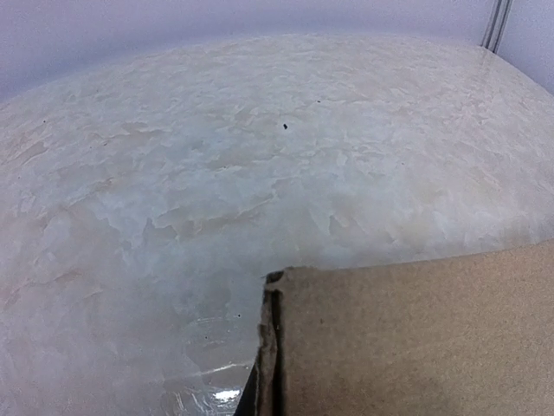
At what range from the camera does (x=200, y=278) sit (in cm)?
15.1

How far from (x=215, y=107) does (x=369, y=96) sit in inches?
5.87

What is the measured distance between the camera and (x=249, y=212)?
0.180m

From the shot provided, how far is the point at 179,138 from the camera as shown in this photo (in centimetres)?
22.9

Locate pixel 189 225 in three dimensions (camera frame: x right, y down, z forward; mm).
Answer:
(-52, 10, 173)

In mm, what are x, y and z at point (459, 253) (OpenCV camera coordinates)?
(110, 27, 162)

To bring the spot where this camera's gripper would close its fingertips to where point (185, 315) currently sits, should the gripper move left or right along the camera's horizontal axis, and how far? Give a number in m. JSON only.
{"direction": "left", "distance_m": 0.046}

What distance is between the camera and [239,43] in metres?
0.375

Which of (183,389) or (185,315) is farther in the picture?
(185,315)

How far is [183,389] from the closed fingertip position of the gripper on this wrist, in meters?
0.055

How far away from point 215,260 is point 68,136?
0.207m

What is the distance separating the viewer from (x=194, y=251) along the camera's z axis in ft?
0.530

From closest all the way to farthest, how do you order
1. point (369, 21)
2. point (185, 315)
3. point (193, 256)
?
point (185, 315) < point (193, 256) < point (369, 21)

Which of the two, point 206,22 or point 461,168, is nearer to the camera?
point 461,168

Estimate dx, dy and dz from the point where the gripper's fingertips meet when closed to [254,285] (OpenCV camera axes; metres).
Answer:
(-0.013, -0.012, 0.055)

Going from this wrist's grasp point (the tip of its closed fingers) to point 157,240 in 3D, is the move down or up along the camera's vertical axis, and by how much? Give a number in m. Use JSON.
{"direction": "up", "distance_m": 0.032}

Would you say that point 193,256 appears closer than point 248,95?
Yes

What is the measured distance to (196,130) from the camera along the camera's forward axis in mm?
236

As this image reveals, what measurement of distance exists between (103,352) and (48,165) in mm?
180

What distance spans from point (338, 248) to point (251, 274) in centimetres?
5.0

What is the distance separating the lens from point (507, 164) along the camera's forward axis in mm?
222

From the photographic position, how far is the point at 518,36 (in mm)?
453

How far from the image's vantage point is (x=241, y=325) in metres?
0.136

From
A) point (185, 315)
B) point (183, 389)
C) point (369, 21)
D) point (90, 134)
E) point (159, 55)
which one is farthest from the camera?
point (369, 21)

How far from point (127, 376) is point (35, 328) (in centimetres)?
6.7

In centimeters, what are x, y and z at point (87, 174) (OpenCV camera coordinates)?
(-14.6, -2.6, 20.2)

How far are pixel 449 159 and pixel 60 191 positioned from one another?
30.7cm
